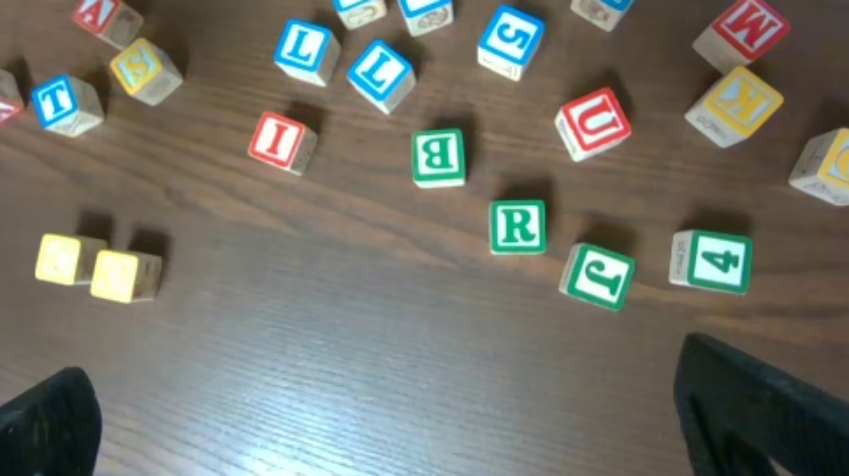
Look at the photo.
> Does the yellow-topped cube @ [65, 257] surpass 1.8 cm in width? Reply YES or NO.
YES
